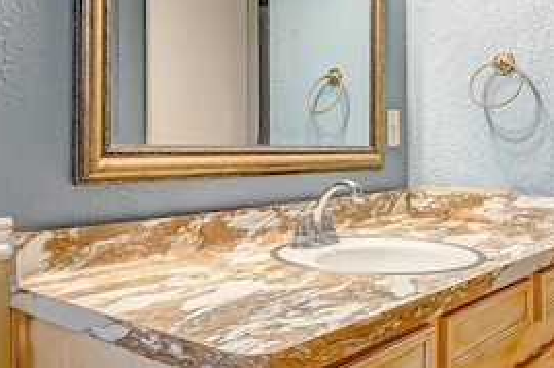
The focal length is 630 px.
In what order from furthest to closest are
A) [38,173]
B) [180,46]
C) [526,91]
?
1. [526,91]
2. [180,46]
3. [38,173]

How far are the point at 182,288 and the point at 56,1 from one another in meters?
0.56

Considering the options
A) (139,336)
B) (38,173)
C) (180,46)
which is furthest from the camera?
(180,46)

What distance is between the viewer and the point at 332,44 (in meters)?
1.76

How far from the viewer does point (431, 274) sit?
1120 millimetres

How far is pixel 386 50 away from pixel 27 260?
49.4 inches

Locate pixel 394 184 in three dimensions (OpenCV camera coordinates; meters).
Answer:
(0.37, 0.00, 1.98)

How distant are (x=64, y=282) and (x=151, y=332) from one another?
32cm

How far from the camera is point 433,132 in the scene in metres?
1.97

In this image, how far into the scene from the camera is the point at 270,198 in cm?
156

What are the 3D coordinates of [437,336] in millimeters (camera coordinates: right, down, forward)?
(270, 253, 1060)

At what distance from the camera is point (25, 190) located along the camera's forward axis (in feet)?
3.60

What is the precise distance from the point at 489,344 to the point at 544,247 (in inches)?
12.4

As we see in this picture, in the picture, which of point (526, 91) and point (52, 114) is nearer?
point (52, 114)

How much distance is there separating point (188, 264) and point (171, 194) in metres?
0.16

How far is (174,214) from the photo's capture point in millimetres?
1333

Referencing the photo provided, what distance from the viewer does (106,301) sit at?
968 mm

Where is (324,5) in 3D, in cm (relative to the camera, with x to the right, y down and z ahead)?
(13, -50, 172)

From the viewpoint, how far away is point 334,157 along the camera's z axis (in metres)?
1.74

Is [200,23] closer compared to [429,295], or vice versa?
[429,295]

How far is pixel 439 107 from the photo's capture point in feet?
6.40

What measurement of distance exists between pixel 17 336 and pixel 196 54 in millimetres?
678
